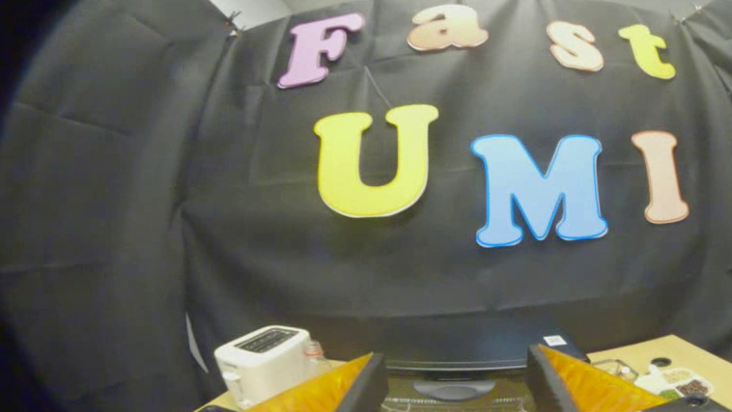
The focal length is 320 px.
**How far does the camera sit from point <569, 75>? In m, please. Tell me briefly.**
Roughly 0.727 m.

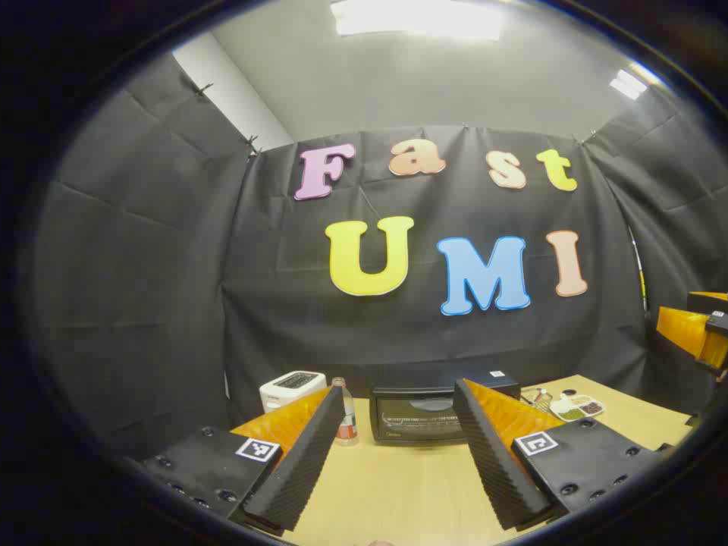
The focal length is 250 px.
**How far does the camera sit from point <475, 209>? In m, please. Tell me briefly.**
Roughly 0.910 m.

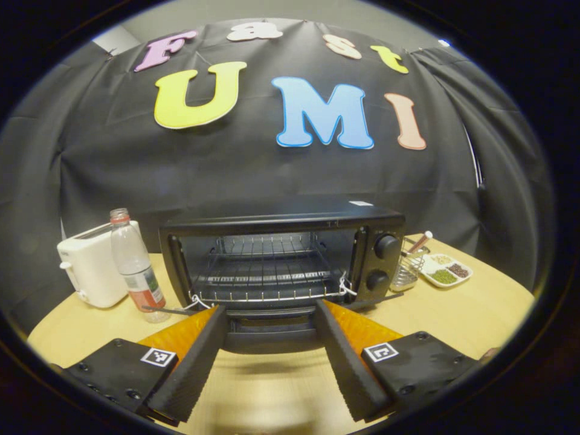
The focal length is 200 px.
**How far does the camera sit from point <321, 148>? In m, please. Tell me briefly.**
Roughly 0.590 m.

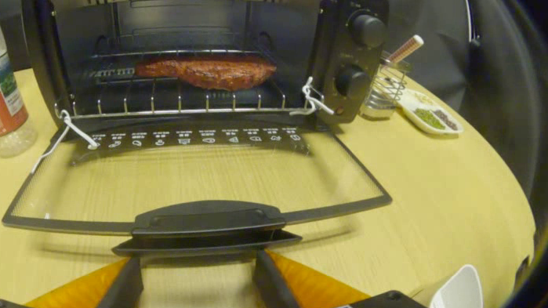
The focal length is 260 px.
**How far does the camera sit from point <284, 130>? In m, please. Tell me briefly.**
Roughly 0.282 m.

